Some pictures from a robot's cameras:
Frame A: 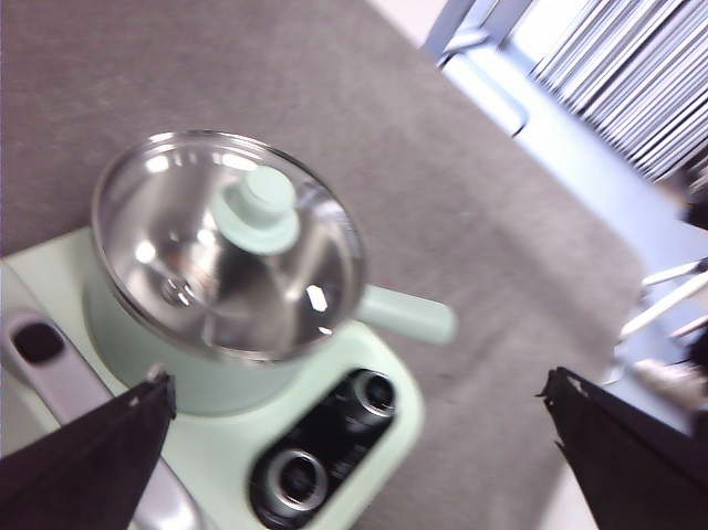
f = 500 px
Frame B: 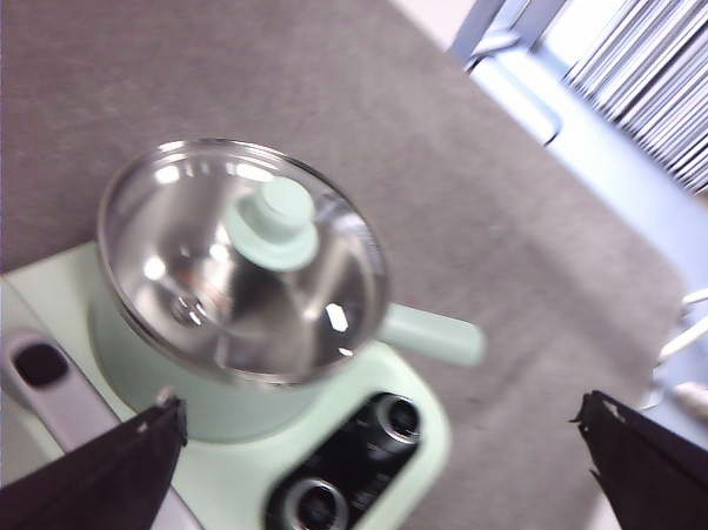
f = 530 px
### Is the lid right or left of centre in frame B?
left

